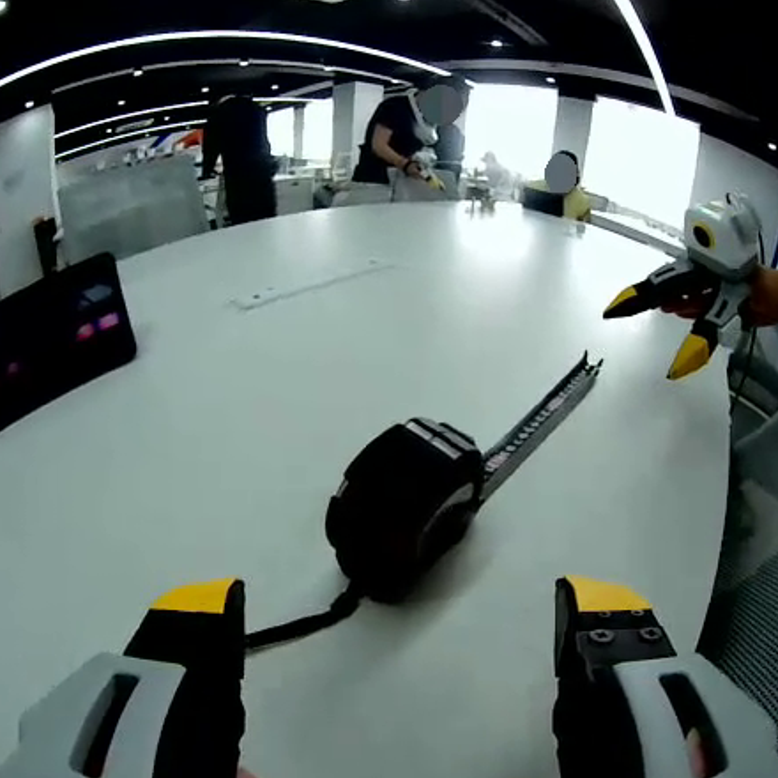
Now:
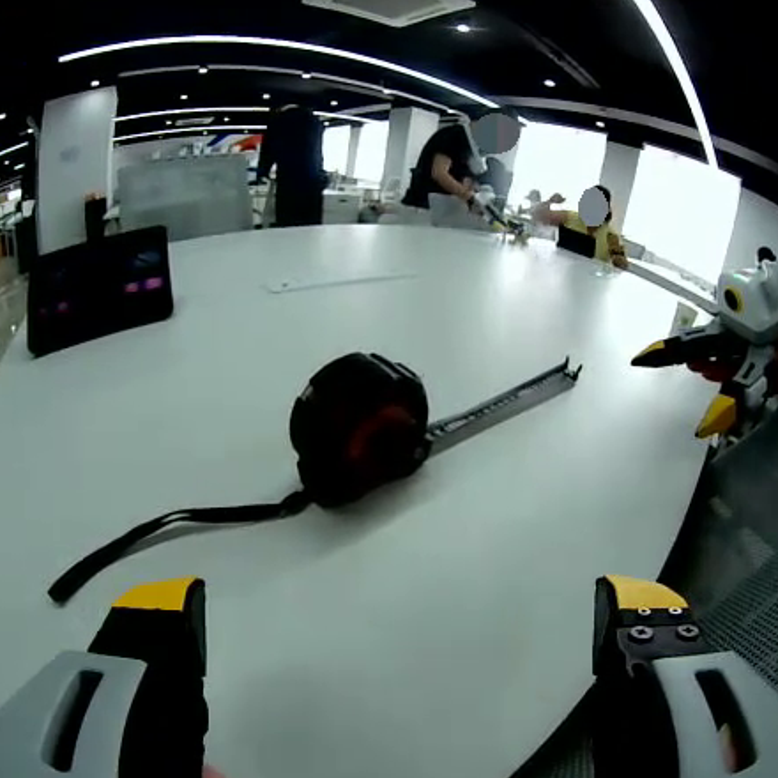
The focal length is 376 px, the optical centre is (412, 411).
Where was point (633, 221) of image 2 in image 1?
[592, 174]
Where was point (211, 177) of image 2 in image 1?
[158, 181]
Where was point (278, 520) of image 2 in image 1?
[330, 627]
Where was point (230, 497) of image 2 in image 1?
[264, 604]
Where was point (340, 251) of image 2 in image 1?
[305, 247]
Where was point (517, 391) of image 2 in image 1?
[546, 404]
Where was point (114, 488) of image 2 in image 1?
[122, 607]
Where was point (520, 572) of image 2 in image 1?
hidden
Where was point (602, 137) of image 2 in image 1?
[553, 92]
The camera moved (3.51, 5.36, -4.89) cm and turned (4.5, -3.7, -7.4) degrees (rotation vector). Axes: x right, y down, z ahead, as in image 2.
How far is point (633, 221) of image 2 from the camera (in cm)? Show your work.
Match in image 1: (592, 174)
Lens distortion: too large to triangulate
Estimated depth: about 386.2 cm
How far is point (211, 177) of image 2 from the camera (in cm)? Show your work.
Match in image 1: (158, 181)
Lens distortion: too large to triangulate
Estimated depth: about 92.3 cm
